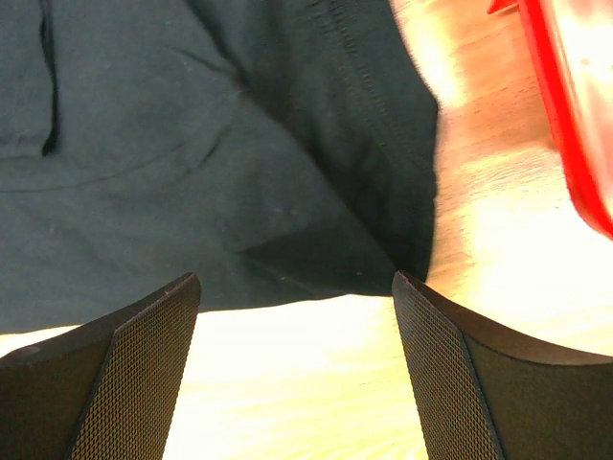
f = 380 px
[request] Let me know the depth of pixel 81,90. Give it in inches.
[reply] ~7.6 inches
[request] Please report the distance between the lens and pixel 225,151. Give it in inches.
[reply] ~6.9 inches
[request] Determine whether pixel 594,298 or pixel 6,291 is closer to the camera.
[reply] pixel 594,298
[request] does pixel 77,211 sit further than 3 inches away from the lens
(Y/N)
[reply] Y
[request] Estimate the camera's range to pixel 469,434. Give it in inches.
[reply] ~3.2 inches
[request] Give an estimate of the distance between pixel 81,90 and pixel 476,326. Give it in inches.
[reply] ~8.3 inches
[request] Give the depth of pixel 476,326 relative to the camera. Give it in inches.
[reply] ~3.6 inches
